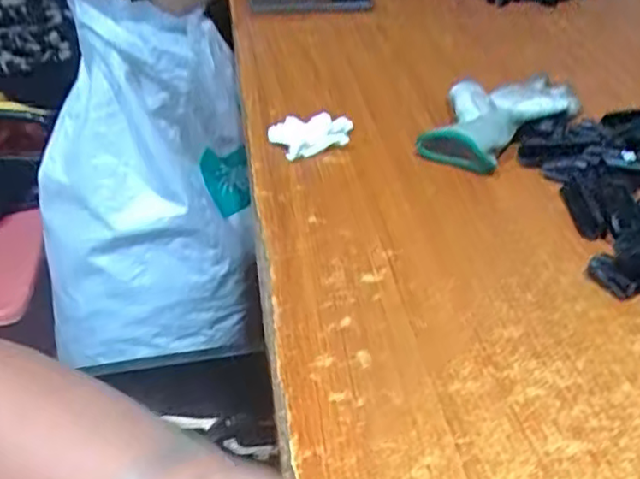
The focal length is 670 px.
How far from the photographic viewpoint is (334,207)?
20.75 inches

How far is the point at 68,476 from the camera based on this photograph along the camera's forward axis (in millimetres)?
254

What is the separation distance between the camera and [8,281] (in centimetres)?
107.1

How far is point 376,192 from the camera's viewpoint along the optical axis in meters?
0.565

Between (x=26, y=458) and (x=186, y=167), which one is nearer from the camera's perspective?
(x=26, y=458)

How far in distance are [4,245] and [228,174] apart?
431mm

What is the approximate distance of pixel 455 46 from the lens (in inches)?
33.91

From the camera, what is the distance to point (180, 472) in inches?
9.36

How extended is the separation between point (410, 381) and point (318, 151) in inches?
10.53

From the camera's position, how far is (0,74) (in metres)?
1.196

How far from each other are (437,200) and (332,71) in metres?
0.297

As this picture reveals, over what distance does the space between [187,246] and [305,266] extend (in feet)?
1.340

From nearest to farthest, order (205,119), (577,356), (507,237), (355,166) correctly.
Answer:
(577,356) < (507,237) < (355,166) < (205,119)

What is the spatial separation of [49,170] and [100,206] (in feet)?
0.286

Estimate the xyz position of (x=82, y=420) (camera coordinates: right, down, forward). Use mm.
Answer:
(-97, 74, 274)

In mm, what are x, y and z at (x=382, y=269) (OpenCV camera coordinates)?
(43, 21, 465)

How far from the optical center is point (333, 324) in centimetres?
41.9

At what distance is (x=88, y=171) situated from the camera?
0.794 m

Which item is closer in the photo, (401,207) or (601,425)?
(601,425)

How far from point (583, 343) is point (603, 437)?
0.236ft

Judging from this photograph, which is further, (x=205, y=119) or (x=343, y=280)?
(x=205, y=119)

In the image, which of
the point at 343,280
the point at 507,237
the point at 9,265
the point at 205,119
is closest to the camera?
the point at 343,280

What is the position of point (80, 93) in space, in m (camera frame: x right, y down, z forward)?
(-0.332, -0.203, 0.929)
